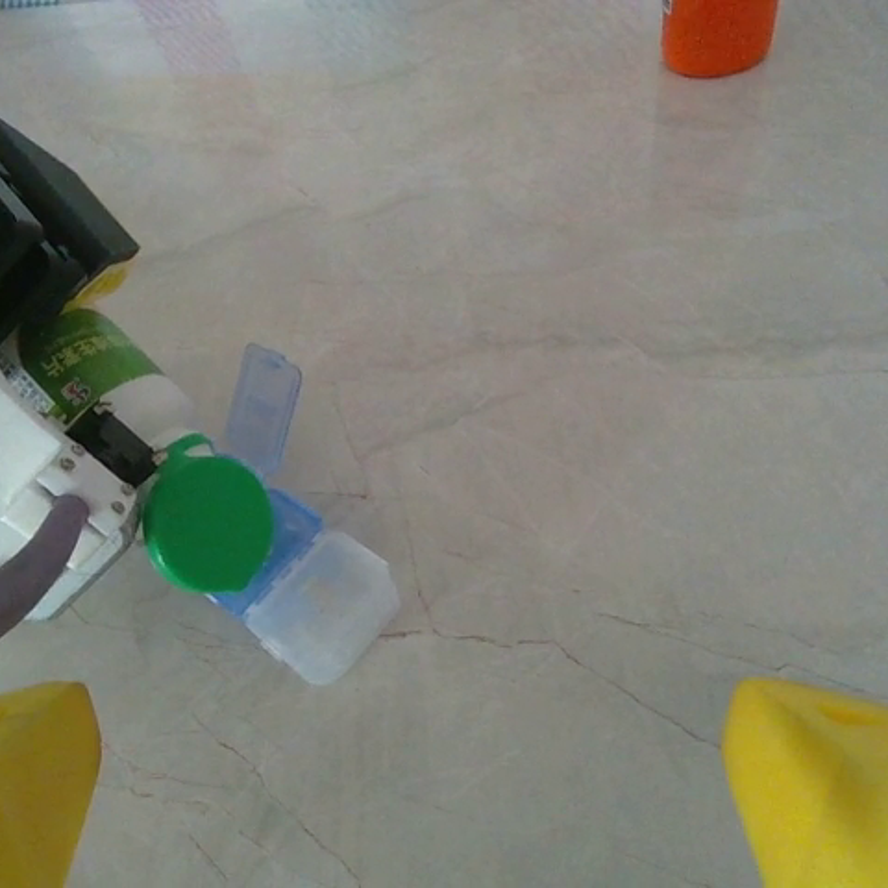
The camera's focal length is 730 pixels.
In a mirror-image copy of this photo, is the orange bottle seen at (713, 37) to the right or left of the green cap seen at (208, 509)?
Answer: left
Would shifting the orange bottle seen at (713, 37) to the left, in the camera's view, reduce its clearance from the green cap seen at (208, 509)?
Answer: yes
